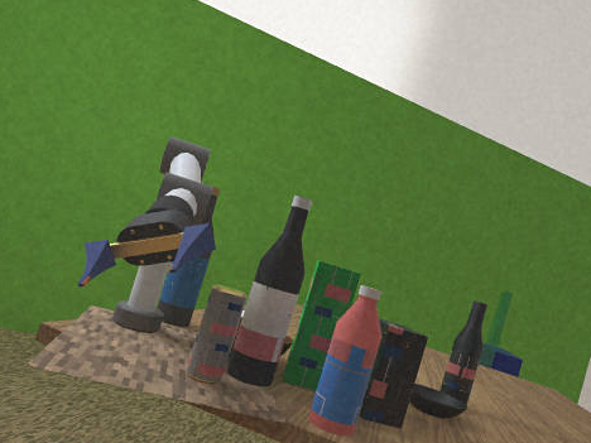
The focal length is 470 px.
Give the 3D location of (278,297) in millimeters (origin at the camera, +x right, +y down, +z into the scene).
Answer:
(-27, 118, 723)

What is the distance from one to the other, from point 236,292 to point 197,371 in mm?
122

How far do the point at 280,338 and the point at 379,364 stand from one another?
0.510ft

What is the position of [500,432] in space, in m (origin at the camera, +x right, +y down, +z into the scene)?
(0.395, 0.408, 0.905)

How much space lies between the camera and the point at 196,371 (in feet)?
2.123

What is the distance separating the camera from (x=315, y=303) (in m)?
0.793

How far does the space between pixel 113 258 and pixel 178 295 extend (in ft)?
1.431

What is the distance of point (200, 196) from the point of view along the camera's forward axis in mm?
690

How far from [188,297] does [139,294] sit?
14.9 cm

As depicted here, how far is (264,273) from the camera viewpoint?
2.406 ft

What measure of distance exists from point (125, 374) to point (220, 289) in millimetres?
163

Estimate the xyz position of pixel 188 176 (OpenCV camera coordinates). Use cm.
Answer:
(-16.6, -6.9, 73.3)

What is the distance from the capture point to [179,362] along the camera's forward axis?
2.335 feet

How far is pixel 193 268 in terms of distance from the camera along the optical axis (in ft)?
3.196

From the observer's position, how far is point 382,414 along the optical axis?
717 mm

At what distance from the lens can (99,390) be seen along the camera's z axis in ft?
8.006

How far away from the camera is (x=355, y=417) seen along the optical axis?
24.40 inches
